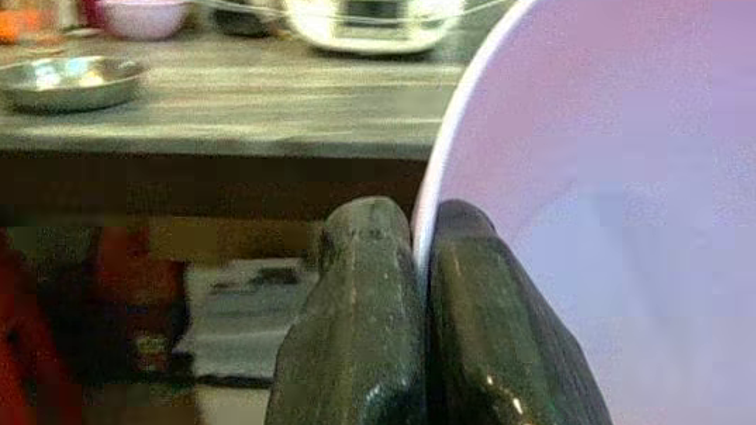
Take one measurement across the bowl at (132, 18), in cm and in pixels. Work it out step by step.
Physical size ≈ 12.8 cm
Edge pixels: (104, 18), (183, 18)
Size in the image = 183 − 104 = 79 px
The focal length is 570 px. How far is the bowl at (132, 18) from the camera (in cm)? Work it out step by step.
Distance = focal length × physical size ÷ size in the image = 570 × 12.8 ÷ 79 = 92.4 cm
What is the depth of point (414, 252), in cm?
8.0
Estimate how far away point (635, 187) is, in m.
0.13
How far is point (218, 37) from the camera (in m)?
1.06
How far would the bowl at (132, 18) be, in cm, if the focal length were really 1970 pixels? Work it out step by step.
Distance = focal length × physical size ÷ size in the image = 1970 × 12.8 ÷ 79 = 319.2 cm
